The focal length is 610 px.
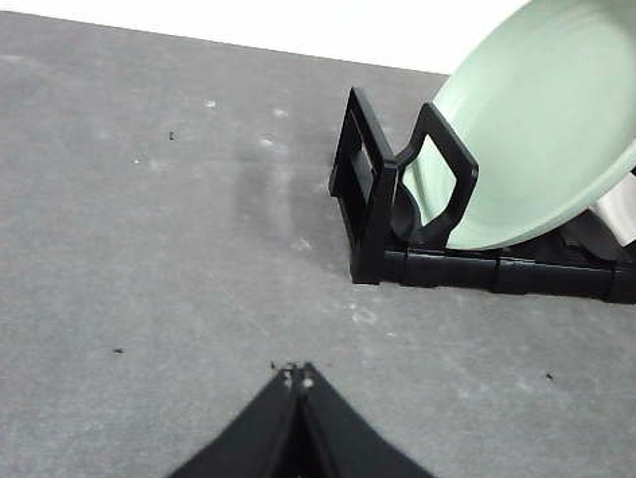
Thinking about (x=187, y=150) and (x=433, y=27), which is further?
(x=433, y=27)

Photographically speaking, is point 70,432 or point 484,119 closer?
point 70,432

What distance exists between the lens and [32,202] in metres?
0.362

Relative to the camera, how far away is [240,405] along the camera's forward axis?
0.867ft

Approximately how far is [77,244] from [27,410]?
0.117 metres

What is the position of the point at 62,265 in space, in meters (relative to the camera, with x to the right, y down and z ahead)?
(-0.135, 0.014, 0.319)

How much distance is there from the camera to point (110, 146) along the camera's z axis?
0.442 metres

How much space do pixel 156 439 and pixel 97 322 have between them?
0.075 meters

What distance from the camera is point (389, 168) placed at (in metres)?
0.326

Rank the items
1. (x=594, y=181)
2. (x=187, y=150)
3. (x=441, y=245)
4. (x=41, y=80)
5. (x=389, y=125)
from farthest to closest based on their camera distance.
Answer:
1. (x=389, y=125)
2. (x=41, y=80)
3. (x=187, y=150)
4. (x=441, y=245)
5. (x=594, y=181)

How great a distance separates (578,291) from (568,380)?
0.284 ft

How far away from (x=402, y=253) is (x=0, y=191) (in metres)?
0.244

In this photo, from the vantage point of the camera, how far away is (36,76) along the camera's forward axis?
1.721 feet

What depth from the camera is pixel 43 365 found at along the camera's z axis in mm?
262

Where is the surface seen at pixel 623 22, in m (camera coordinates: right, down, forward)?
(0.179, -0.127, 0.372)

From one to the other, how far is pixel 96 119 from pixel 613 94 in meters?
0.359

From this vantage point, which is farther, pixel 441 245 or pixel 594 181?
pixel 441 245

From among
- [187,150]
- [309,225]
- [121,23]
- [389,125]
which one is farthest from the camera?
[121,23]

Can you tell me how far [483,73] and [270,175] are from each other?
0.549 ft

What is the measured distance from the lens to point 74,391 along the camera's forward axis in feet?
0.831

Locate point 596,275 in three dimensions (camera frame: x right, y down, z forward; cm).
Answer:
(17.1, 2.3, 38.3)

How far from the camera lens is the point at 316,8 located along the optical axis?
0.685 meters

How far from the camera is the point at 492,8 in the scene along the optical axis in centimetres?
70.8
